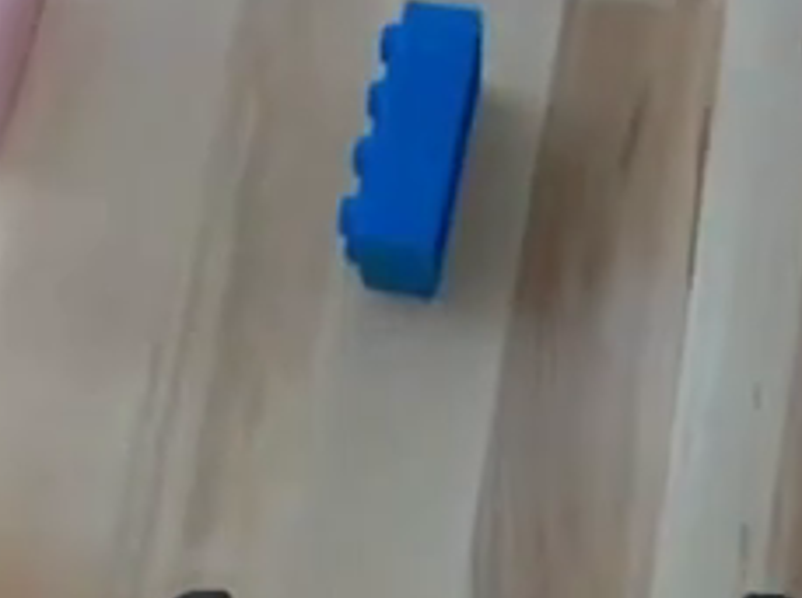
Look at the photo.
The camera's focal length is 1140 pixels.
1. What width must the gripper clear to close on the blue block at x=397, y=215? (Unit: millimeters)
25 millimeters
